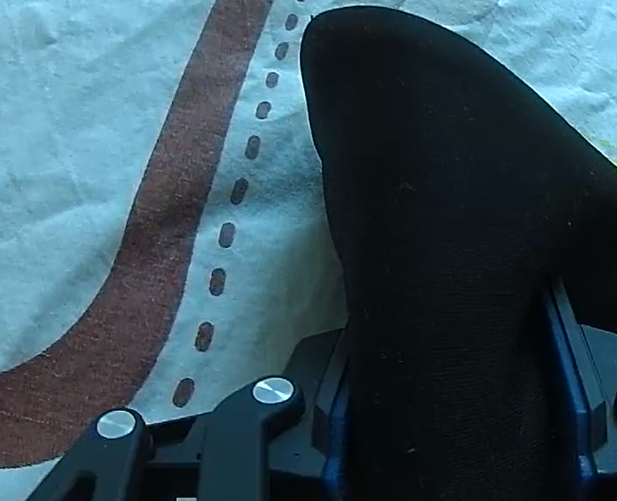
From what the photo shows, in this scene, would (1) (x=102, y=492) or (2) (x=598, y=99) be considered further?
(2) (x=598, y=99)

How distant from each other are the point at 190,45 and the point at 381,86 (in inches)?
2.18

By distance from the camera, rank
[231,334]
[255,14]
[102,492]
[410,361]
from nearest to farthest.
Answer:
[102,492] < [410,361] < [231,334] < [255,14]

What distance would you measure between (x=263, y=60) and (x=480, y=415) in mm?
99

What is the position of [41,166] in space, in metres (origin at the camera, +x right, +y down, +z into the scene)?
(-0.060, -0.015, 0.106)

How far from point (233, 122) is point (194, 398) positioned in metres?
0.063

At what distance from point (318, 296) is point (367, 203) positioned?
3.0 cm

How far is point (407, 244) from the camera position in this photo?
3.59 inches

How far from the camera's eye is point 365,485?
0.084 meters

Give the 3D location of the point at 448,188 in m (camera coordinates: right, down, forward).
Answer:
(0.025, -0.011, 0.093)

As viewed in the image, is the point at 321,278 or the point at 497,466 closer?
the point at 497,466

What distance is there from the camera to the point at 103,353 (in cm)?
9.9

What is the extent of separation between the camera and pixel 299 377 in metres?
0.091

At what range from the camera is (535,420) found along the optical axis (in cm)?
8.6

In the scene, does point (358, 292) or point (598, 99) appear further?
point (598, 99)

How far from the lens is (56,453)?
0.295 ft

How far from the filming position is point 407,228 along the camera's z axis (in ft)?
0.302

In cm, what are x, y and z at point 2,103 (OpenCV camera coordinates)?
(-7.4, -2.9, 10.7)

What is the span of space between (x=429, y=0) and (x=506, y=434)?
0.460 ft

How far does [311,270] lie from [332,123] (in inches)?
1.30

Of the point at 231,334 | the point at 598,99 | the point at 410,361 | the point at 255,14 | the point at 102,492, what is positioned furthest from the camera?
the point at 598,99

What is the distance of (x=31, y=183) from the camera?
0.104m

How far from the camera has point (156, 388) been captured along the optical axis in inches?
3.97
